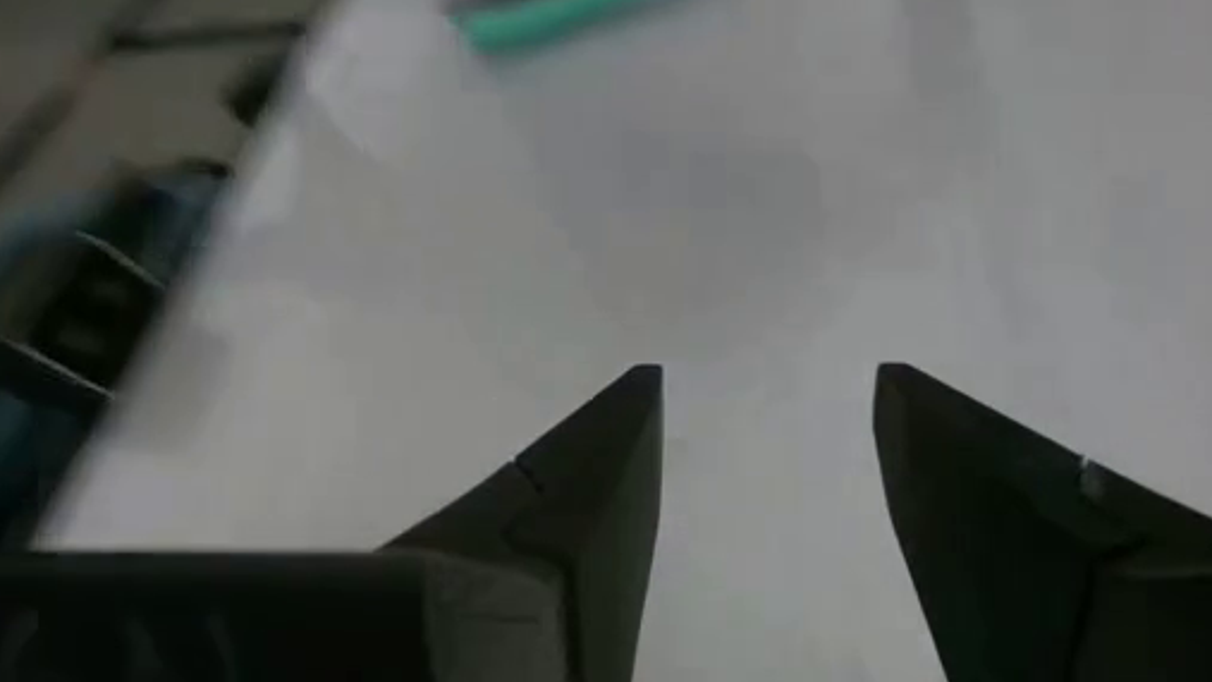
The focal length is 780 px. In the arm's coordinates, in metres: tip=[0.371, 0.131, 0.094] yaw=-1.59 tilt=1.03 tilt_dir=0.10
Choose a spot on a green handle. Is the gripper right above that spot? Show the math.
Green handle: at (505, 27)
Going straight down, the gripper lands at: (816, 584)
Offset right in the picture ~ -0.109 m
Offset up in the picture ~ 0.232 m
Picture right, in the arm's axes = (cos(yaw), sin(yaw)) = (cos(-1.59), sin(-1.59)) = (-0.019, -1.000)
Picture up, in the arm's axes = (-sin(yaw), cos(yaw)) = (1.000, -0.019)
Move = offset right * picture right + offset up * picture up = -0.109 * (-0.019, -1.000) + 0.232 * (1.000, -0.019) = (0.234, 0.105) m
New position = tip + move = (0.371, 0.131) + (0.234, 0.105) = (0.605, 0.236) m
Length of the move = sqrt(0.234**2 + 0.105**2) = 0.256 m
Lined up (within 0.02 m)? 0.256 >= 0.02, so no
